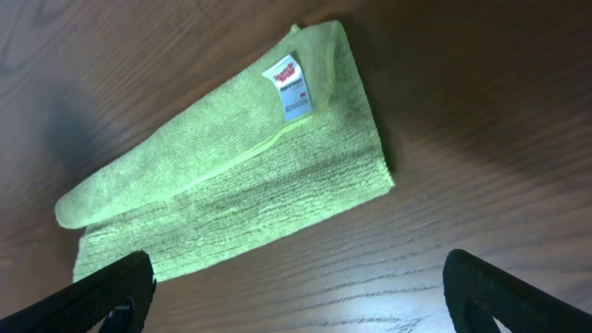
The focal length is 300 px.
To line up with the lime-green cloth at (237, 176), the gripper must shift left.
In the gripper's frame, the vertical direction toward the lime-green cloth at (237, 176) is down.
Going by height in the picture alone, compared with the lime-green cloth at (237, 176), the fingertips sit lower.
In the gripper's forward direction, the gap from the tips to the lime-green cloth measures 4.8 inches.
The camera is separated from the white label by 7.4 inches.
